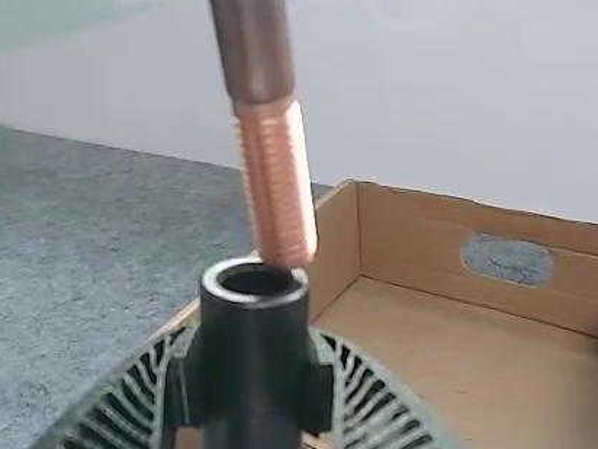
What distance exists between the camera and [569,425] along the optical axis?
0.918 ft

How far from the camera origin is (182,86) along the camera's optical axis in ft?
1.923

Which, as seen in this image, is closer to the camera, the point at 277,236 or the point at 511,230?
the point at 277,236

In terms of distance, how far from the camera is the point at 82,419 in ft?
0.315

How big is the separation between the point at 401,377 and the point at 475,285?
0.083 metres

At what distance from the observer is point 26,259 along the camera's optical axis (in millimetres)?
437

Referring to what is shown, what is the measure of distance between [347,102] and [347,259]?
0.617ft

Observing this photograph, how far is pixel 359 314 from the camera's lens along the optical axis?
1.181 ft

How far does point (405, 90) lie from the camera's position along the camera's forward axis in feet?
1.618

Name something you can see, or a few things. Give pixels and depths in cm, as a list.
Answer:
- black sleeve [250, 379]: 11.3 cm

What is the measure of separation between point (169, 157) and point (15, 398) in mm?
310

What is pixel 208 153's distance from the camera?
0.601m

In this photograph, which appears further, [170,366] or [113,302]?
[113,302]

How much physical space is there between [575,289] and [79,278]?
29.0cm

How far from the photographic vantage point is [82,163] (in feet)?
1.921

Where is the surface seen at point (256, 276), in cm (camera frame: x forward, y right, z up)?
(11.8, -0.8, -0.9)

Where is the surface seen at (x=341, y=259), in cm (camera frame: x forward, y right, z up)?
(37.1, 2.4, -2.0)

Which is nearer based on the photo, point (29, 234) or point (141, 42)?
point (29, 234)
